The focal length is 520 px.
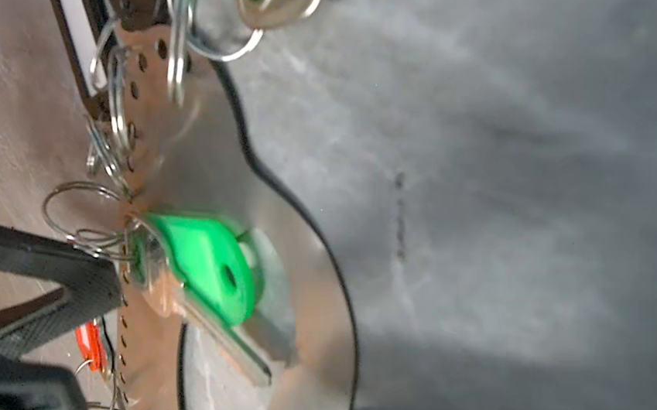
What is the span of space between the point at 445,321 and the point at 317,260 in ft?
0.079

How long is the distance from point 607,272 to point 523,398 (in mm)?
21

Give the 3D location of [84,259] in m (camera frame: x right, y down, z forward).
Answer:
(-0.064, 0.013, 0.131)

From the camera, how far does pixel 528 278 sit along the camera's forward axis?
0.215ft

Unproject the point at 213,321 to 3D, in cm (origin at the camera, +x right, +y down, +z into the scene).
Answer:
(-2.7, 2.4, 11.8)

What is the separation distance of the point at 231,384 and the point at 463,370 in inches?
2.74

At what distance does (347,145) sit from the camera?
0.079 metres

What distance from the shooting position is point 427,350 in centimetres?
8.0

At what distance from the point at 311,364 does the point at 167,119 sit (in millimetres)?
57

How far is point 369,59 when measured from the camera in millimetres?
71

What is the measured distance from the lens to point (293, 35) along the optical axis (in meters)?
0.080

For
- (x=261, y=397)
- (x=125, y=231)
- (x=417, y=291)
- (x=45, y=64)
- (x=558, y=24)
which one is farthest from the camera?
(x=45, y=64)

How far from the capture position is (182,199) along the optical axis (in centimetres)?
11.7

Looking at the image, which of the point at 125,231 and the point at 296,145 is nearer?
the point at 296,145

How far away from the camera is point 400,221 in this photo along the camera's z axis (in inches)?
3.00

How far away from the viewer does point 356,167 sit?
0.079m

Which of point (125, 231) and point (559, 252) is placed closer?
point (559, 252)

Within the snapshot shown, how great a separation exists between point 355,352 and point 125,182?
0.079 m

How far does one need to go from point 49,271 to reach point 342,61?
0.327 ft

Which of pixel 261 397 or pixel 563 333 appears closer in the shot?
pixel 563 333

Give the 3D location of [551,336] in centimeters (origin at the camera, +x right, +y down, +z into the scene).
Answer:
(2.5, 1.4, 6.6)

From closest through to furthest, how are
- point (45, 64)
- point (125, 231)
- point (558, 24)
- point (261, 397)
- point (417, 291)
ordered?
point (558, 24), point (417, 291), point (261, 397), point (125, 231), point (45, 64)

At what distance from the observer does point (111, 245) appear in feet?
0.493
